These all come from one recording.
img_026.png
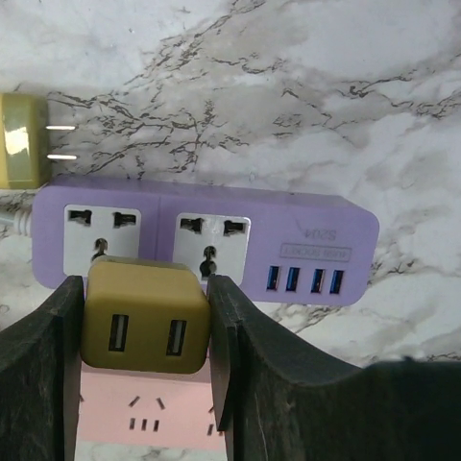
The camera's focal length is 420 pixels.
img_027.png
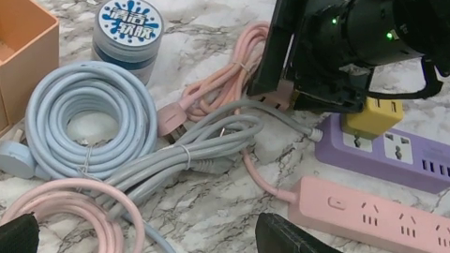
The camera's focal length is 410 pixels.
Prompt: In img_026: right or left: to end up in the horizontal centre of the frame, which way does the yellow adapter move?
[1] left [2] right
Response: [2] right

